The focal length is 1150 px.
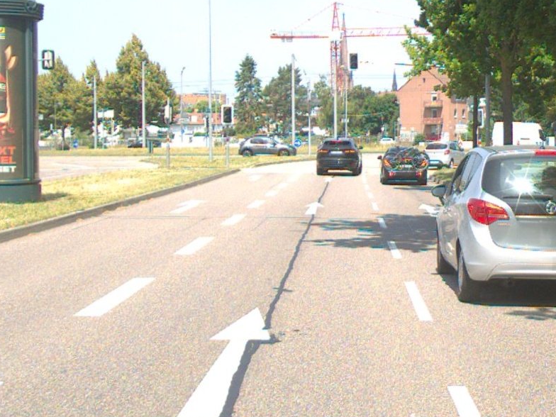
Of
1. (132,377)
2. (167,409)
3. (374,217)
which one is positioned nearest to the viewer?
(167,409)

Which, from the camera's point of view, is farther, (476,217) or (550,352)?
(476,217)

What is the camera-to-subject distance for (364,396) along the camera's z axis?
7.22m

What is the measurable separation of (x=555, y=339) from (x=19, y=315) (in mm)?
4822

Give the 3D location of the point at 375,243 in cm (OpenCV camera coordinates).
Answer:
(159, 55, 1879)

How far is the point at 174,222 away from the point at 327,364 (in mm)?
15238

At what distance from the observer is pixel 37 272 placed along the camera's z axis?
47.6 feet

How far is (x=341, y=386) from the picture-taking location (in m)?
7.57

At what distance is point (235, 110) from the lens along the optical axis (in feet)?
197

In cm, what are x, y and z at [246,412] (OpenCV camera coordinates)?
(-17, 112, 681)

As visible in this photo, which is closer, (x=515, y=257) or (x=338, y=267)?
(x=515, y=257)

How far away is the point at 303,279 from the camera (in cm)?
1373

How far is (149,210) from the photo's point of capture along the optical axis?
26.8 metres

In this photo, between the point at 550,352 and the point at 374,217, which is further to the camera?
the point at 374,217

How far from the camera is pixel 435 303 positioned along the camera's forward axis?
38.0ft

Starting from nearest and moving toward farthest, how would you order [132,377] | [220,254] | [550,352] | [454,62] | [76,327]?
[132,377]
[550,352]
[76,327]
[220,254]
[454,62]

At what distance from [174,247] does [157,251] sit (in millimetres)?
646

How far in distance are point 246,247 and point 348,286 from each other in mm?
5146

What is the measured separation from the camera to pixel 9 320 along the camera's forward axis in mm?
10706

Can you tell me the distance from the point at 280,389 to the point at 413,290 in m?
5.43

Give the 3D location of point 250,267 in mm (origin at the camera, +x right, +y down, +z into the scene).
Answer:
(-342, 716, 15100)

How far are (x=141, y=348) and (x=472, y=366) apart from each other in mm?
2594

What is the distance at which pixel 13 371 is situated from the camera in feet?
26.9
